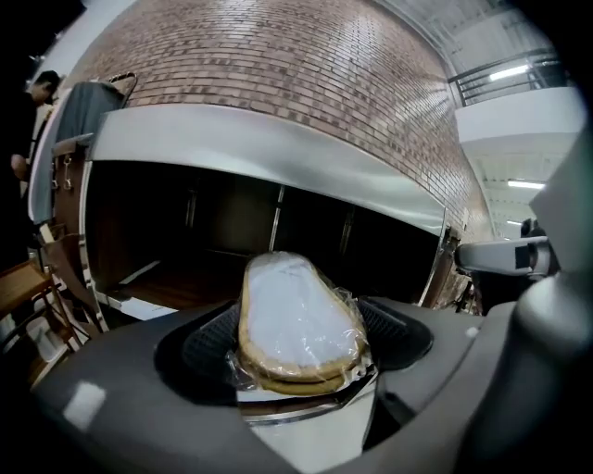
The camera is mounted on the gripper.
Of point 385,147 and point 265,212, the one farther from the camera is point 385,147.
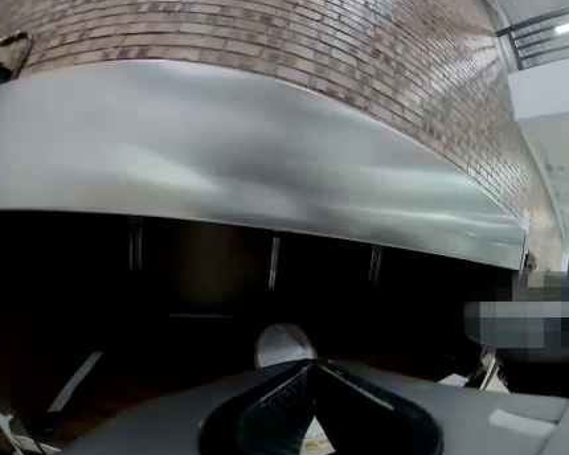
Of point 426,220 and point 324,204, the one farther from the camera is point 426,220.
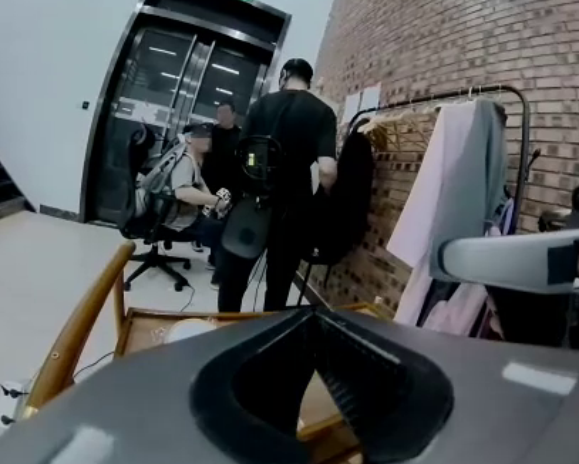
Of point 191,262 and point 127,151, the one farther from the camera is point 191,262.
